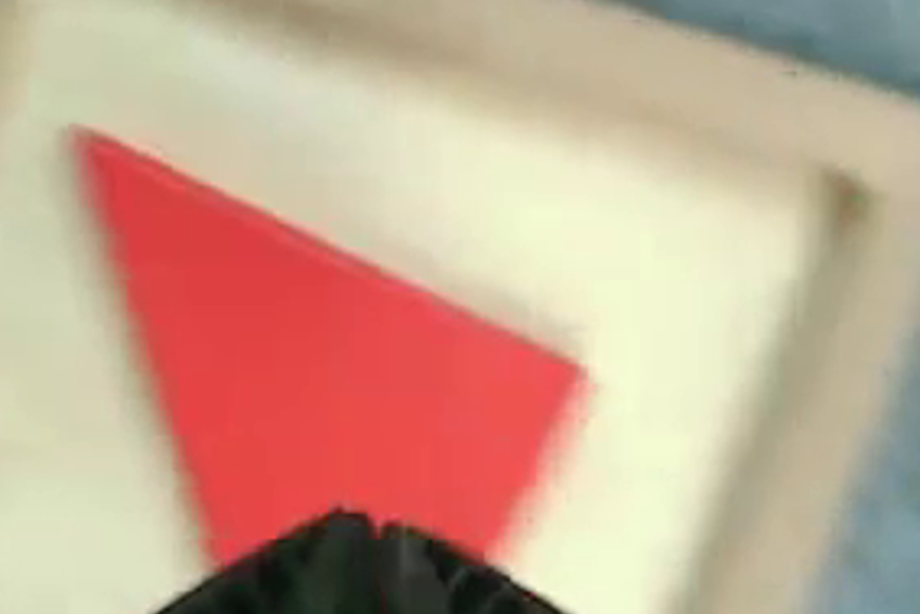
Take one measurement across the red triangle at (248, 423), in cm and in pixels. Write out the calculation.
True span ~ 3.6 cm
Opposite edges: (201, 522), (333, 250)
Span in pixels = sqrt((333 - 201)**2 + (522 - 250)**2) = 302 px
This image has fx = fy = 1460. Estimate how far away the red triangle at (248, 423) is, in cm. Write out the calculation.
Distance = focal length * true span / span in pixels = 1460 * 3.6 / 302 = 17.4 cm
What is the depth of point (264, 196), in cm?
17.4
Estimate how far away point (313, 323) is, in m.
0.170
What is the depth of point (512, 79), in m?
0.170
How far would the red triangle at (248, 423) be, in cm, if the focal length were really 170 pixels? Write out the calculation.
Distance = focal length * true span / span in pixels = 170 * 3.6 / 302 = 2.0 cm
